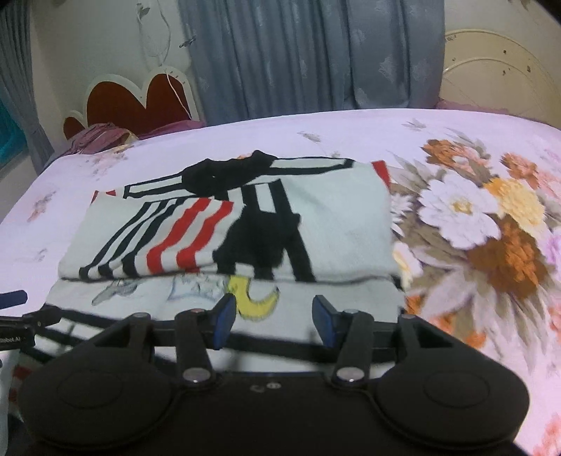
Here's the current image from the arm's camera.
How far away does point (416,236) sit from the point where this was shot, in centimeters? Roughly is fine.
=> 25
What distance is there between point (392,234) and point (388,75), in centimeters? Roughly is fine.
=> 143
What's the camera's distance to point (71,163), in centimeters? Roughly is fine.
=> 65
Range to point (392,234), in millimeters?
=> 264
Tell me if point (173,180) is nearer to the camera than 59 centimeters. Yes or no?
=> yes
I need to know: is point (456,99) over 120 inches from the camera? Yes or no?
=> no
